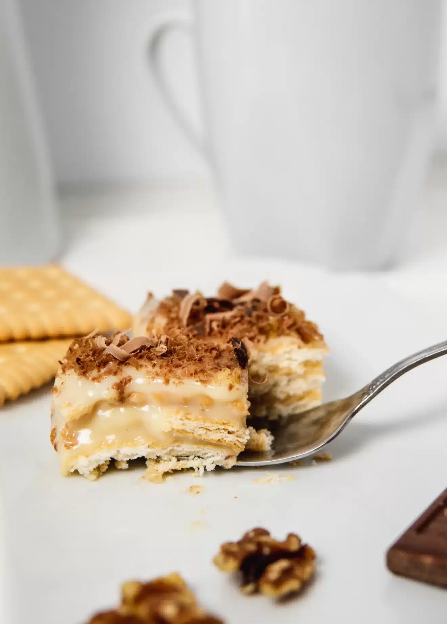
Input: How much farther than the walnut piece @ 268,562 is the mug handle @ 161,79 from the camera? (in mm)
Output: 234 mm
Input: How much farther than the surface at 115,514 is the surface at 291,402 from the camera? (in mm)
Output: 56 mm
Input: How much farther than the surface at 378,419 is the surface at 239,10 from the camera? (in mm)
Output: 88 mm
Input: Tell me how far it is between the mug handle @ 161,79 and the walnut piece @ 268,562. (in mm)
Output: 286 mm
Input: Depth reading at the cake crumb @ 275,478? (in mm)
Output: 278 mm
Input: How far is it from the cake crumb @ 275,478 over to the surface at 115,514? (in mm)
Output: 42 mm
